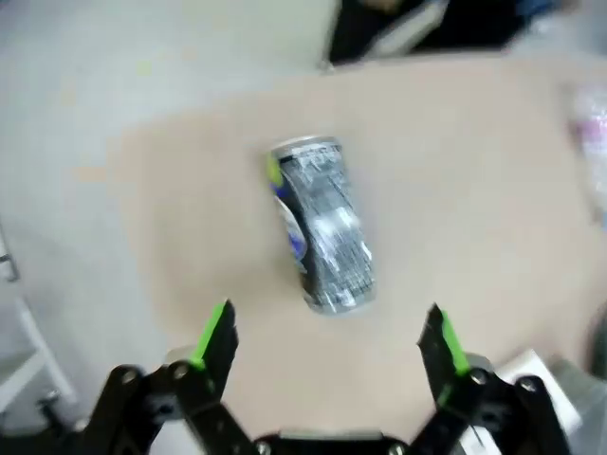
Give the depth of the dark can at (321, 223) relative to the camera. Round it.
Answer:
0.22 m
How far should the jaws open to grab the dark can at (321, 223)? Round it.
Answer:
0.05 m
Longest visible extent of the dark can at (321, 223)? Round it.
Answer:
0.12 m
